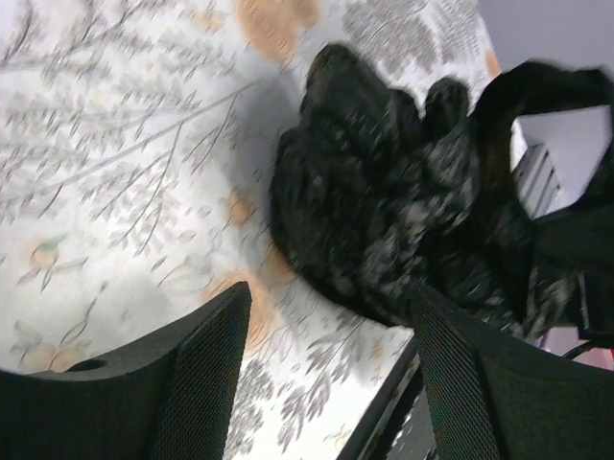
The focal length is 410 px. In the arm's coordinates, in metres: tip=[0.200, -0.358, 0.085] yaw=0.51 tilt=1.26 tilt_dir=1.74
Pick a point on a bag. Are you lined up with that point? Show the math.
Bag: pixel (399, 211)
Where the gripper would land if it went straight down: (219, 298)
Error right in the image ≈ 0.033 m
Error up in the image ≈ 0.034 m
Image right, in the arm's axes = (cos(yaw), sin(yaw)) = (cos(0.51), sin(0.51)) = (0.873, 0.488)
Image up, in the arm's axes = (-sin(yaw), cos(yaw)) = (-0.488, 0.873)
Move = error right × image right + error up × image up = 0.033 × (0.873, 0.488) + 0.034 × (-0.488, 0.873) = (0.012, 0.046) m
Target = tip + move = (0.200, -0.358) + (0.012, 0.046) = (0.212, -0.312) m
Length of the move = √(0.012² + 0.046²) = 0.048 m
Lined up (within 0.02 m)? 0.048 ≥ 0.02, so no
